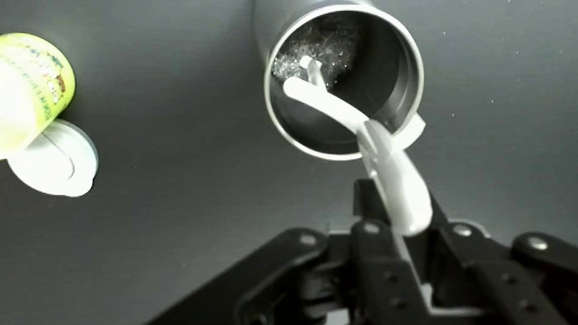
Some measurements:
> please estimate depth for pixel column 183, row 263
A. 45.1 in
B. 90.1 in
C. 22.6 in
C.
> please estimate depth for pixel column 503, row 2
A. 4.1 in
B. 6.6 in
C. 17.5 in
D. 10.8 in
C.
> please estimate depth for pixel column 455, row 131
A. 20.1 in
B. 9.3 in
A.
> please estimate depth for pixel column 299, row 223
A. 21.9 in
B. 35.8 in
A.
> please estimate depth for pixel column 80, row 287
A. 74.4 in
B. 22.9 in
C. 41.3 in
B.
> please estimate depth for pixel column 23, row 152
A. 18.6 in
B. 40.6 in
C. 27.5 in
A.
